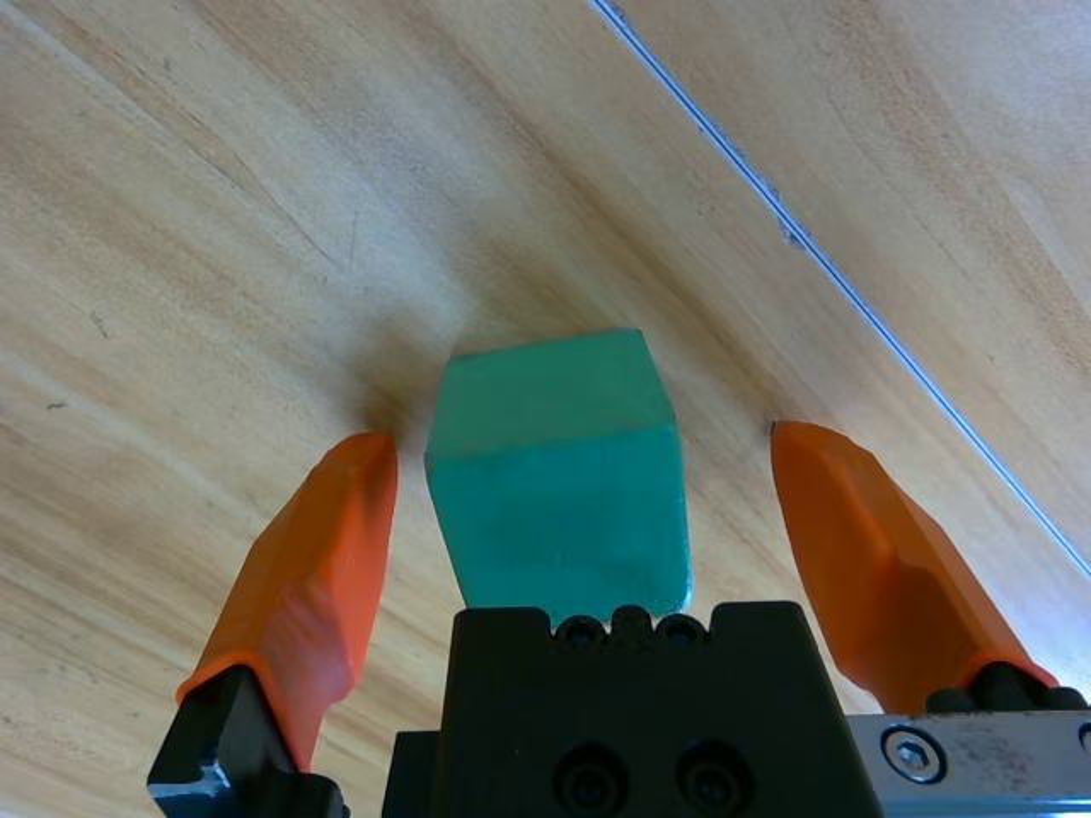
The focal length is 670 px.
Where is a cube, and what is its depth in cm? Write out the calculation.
Pixel: (559, 476)
Edge pixels: (435, 506), (682, 465)
Apparent span = √((682 − 435)² + (506 − 465)²) = 250 px
True span ≈ 4.0 cm
Depth = focal length × true span / apparent span = 670 × 4.0 / 250 = 10.7 cm
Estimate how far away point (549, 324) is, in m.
0.14
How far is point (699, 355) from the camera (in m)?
0.14
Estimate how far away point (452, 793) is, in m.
0.06
